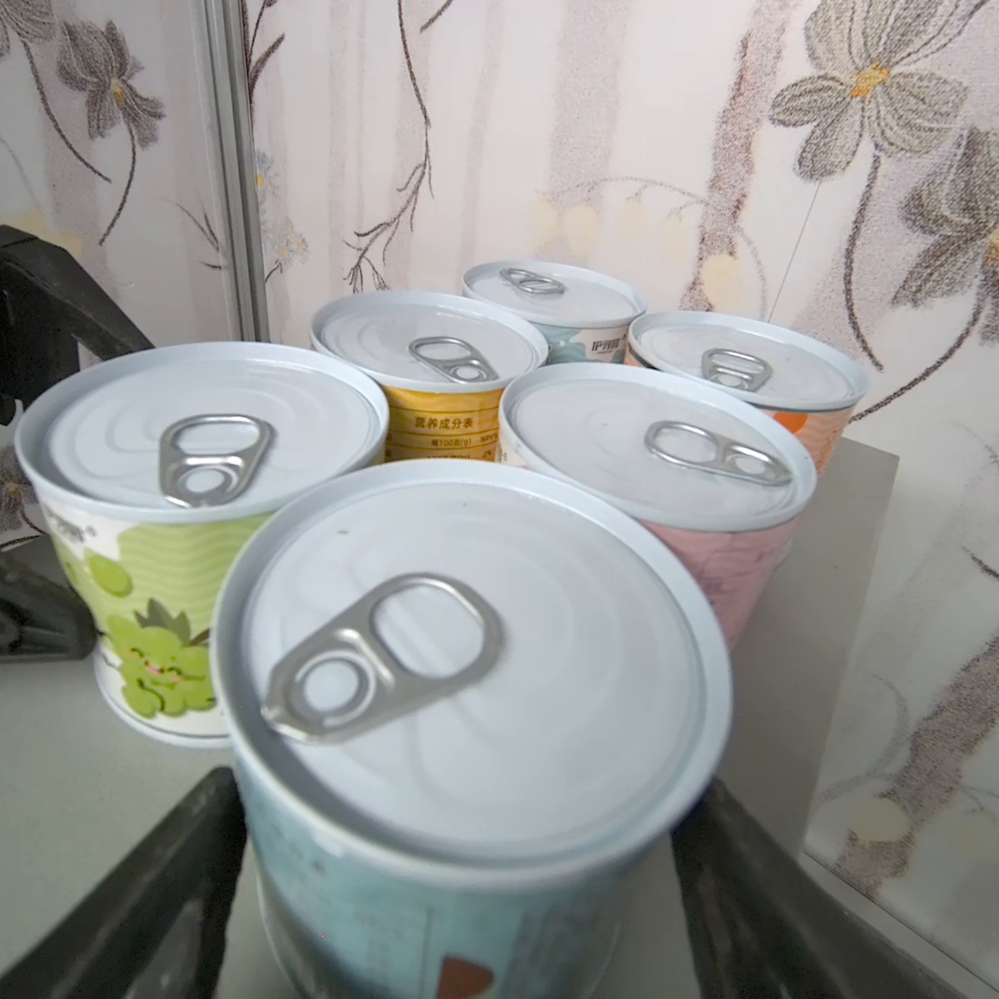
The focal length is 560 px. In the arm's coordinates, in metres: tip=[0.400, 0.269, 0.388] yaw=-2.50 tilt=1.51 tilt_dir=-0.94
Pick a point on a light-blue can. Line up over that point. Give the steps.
Light-blue can: pixel (474, 681)
Going straight down, the gripper lands at: (448, 802)
Error right in the image: about 0.000 m
Error up in the image: about -0.003 m
Image right, in the arm's axes = (cos(yaw), sin(yaw)) = (cos(-2.50), sin(-2.50)) = (-0.801, -0.598)
Image up, in the arm's axes = (-sin(yaw), cos(yaw)) = (0.598, -0.801)
Move = error right * image right + error up * image up = 0.000 * (-0.801, -0.598) + (-0.003) * (0.598, -0.801) = (-0.002, 0.002) m
New position = tip + move = (0.400, 0.269) + (-0.002, 0.002) = (0.398, 0.271) m
Distance to move = sqrt((-0.002)^2 + 0.002^2) = 0.003 m
Lined up to begin with (within 0.02 m)? 0.003 < 0.02, so yes
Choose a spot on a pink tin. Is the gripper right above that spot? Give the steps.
Pink tin: pixel (652, 439)
Going straight down, the gripper lands at: (448, 802)
Error right in the image: about 0.047 m
Error up in the image: about 0.067 m
Image right, in the arm's axes = (cos(yaw), sin(yaw)) = (cos(-2.50), sin(-2.50)) = (-0.801, -0.598)
Image up, in the arm's axes = (-sin(yaw), cos(yaw)) = (0.598, -0.801)
Move = error right * image right + error up * image up = 0.047 * (-0.801, -0.598) + 0.067 * (0.598, -0.801) = (0.002, -0.082) m
New position = tip + move = (0.400, 0.269) + (0.002, -0.082) = (0.402, 0.187) m
Distance to move = sqrt(0.002^2 + (-0.082)^2) = 0.082 m
Lined up (within 0.02 m)? 0.082 >= 0.02, so no
